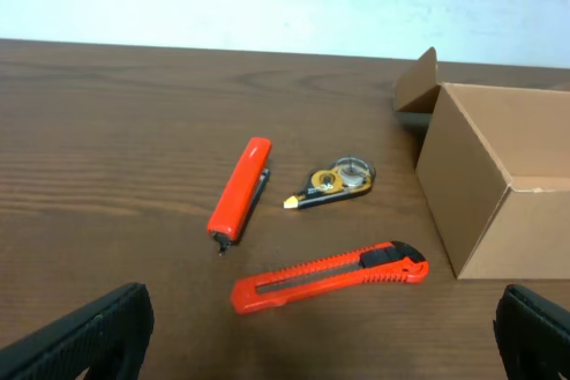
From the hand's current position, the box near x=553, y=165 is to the right.
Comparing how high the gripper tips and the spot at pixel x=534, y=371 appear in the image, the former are higher.
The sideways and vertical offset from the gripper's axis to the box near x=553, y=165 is 9.6 inches to the right and 3.7 inches down.
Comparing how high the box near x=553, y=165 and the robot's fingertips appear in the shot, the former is higher.
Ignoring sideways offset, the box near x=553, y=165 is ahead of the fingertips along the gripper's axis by 11.3 inches.
